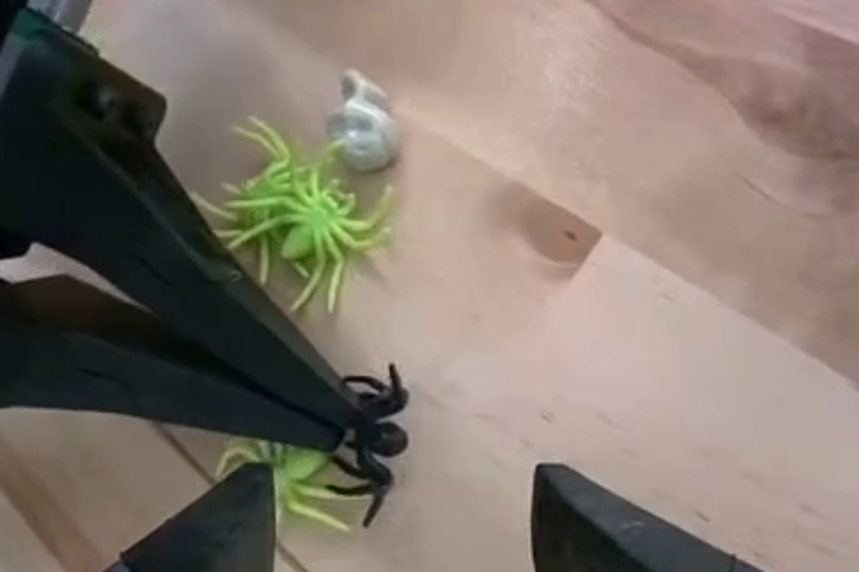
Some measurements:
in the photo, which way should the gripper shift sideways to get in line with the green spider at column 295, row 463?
left
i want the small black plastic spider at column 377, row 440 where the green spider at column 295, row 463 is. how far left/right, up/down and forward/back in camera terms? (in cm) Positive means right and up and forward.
[-1.6, -0.5, 0.8]
